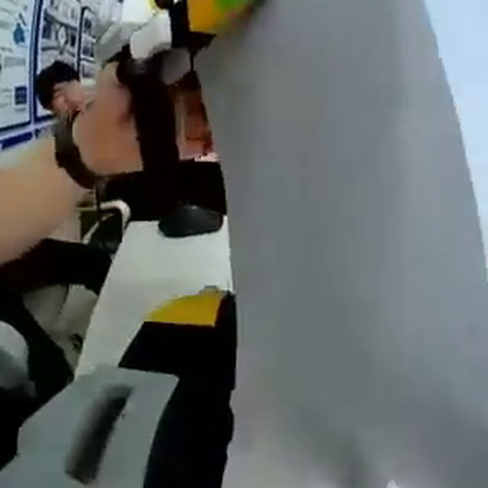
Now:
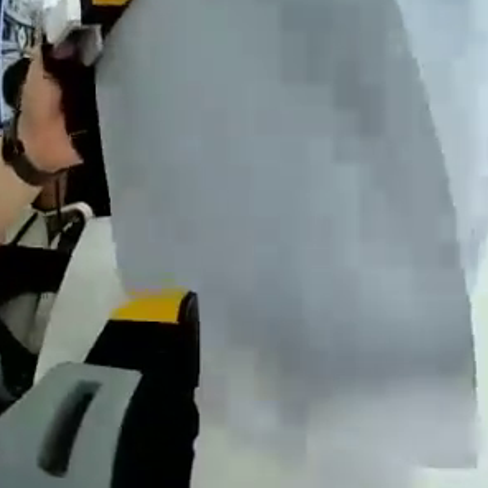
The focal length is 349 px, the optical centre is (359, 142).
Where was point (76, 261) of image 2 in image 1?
[119, 263]
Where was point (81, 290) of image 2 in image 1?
[122, 291]
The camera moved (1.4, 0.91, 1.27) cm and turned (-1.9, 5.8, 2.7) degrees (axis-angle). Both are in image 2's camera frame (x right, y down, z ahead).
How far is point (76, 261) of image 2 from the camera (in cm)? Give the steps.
In image 1: (119, 263)
Lens distortion: too large to triangulate
Estimated depth: about 29.8 cm
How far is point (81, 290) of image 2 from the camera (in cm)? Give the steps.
In image 1: (122, 291)
Lens distortion: too large to triangulate
Estimated depth: about 24.7 cm
